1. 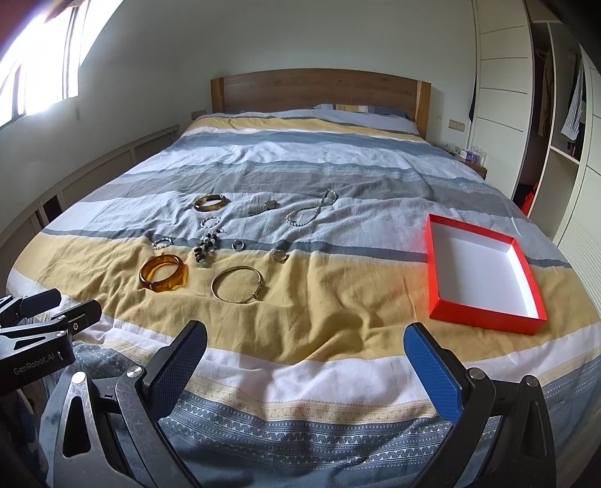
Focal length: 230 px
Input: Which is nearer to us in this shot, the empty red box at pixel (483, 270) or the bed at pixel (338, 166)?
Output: empty red box
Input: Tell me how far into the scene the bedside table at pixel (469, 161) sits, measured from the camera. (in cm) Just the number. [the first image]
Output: 141.6
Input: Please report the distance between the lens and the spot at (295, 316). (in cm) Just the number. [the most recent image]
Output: 25.5
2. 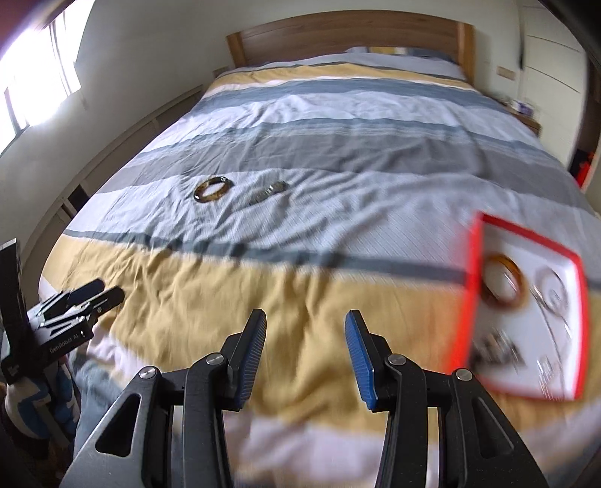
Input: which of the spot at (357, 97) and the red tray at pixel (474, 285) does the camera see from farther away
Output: spot at (357, 97)
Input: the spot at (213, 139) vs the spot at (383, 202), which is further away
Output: spot at (213, 139)
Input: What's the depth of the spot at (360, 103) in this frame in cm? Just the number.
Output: 60.8
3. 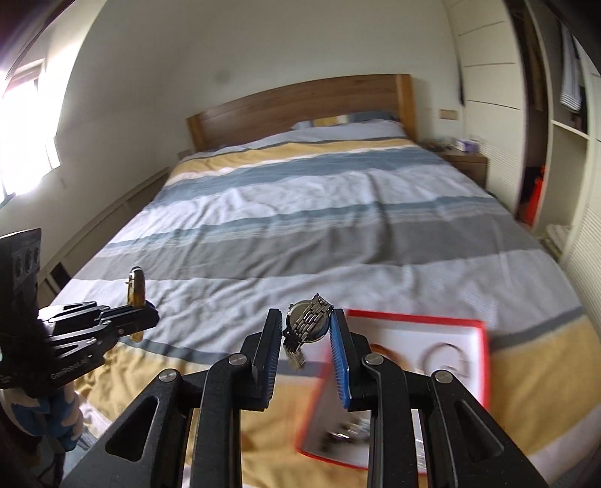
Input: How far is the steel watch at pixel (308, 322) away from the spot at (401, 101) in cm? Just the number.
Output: 182.9
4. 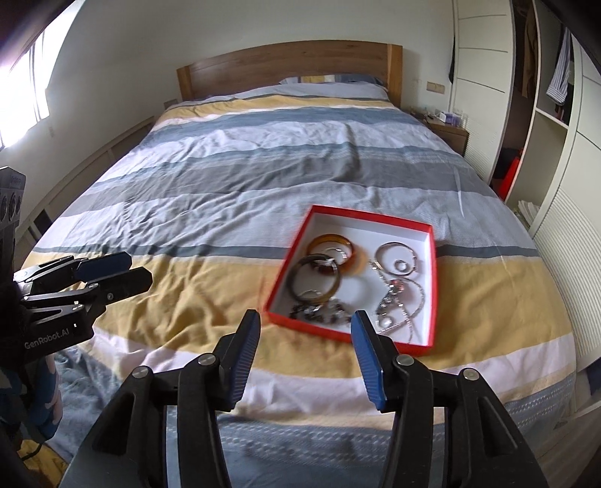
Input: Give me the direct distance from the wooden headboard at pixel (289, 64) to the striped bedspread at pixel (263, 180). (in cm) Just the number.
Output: 151.1
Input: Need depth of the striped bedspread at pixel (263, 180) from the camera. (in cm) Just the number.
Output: 52.2
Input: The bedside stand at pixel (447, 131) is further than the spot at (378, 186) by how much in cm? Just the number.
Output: 81.0
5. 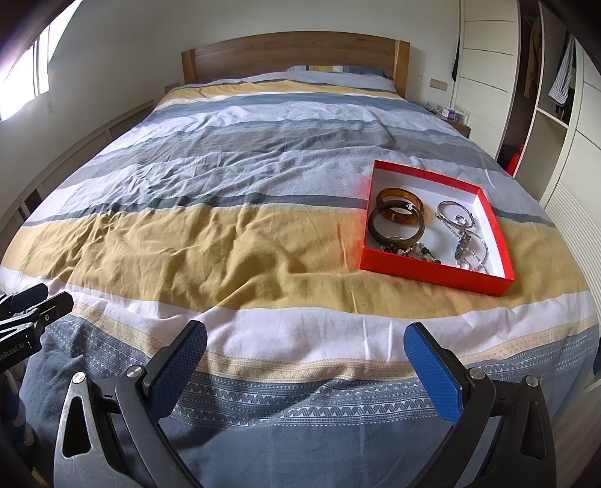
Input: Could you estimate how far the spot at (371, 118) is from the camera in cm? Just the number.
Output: 64.1
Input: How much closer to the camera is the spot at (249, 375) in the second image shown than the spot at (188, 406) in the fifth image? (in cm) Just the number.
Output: 6.5
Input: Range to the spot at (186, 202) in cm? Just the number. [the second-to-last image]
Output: 49.4
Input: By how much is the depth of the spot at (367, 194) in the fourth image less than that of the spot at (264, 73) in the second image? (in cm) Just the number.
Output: 64.8
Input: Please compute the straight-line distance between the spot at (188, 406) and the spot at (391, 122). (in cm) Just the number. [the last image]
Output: 86.5
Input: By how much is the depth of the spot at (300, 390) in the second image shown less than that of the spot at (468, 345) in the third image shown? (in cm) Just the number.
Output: 6.1
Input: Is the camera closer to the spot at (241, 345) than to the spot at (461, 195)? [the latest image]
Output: Yes
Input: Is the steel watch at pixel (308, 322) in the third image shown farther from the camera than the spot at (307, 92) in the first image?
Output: No
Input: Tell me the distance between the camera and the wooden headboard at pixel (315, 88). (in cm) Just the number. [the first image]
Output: 149.3
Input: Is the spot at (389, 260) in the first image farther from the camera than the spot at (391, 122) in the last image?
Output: No
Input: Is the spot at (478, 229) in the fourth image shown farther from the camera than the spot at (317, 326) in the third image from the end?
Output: Yes
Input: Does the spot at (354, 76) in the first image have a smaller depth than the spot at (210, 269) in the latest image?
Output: No
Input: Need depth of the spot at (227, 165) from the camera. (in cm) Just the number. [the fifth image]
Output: 42.5
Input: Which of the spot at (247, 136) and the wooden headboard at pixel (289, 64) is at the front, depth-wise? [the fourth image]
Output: spot at (247, 136)
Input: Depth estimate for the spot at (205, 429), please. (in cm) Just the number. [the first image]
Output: 14.6
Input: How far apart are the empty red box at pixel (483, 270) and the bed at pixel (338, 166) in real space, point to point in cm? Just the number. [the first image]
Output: 51.7
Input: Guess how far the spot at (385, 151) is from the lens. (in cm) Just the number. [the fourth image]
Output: 61.0
